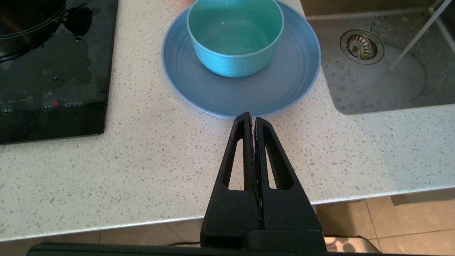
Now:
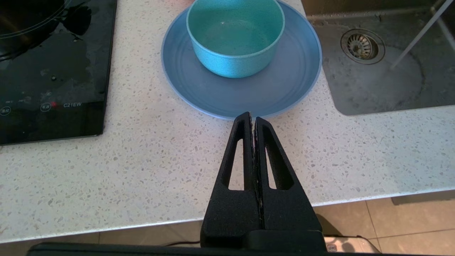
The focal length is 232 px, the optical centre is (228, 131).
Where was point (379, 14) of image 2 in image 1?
[378, 14]
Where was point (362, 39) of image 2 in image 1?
[361, 39]
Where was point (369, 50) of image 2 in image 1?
[368, 50]
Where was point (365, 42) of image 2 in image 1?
[364, 43]
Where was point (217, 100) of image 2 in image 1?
[217, 99]
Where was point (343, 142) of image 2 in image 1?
[342, 140]
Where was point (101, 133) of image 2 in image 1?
[102, 132]
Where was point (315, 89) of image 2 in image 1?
[314, 88]
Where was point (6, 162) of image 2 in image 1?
[8, 161]
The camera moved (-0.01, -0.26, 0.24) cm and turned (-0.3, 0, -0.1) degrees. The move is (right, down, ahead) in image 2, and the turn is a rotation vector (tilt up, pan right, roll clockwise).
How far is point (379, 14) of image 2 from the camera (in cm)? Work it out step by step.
Same point in image 1: (378, 14)
Lens distortion: small
With the camera's turn undone = (378, 14) rotated by (0.3, 0, 0.1) degrees = (379, 13)
Disparity in y = 13 - 14 = -1 px, too small to triangulate
Depth ≈ 36.3 cm
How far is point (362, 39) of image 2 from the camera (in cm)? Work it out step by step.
Same point in image 1: (361, 39)
Lens distortion: small
With the camera's turn undone = (361, 39) rotated by (0.3, 0, 0.1) degrees = (361, 38)
Disparity in x = 361 - 362 = -1 px, too small to triangulate
Depth ≈ 34.4 cm
